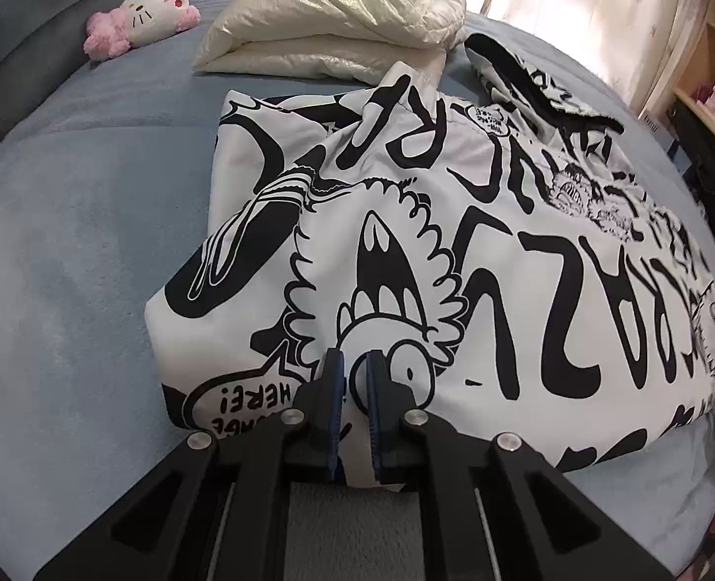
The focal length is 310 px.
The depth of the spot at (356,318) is 14.7 cm.
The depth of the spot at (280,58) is 27.3 cm.
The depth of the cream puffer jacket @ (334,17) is 22.1 cm.
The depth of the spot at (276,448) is 6.4 cm.
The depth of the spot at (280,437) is 6.8 cm.
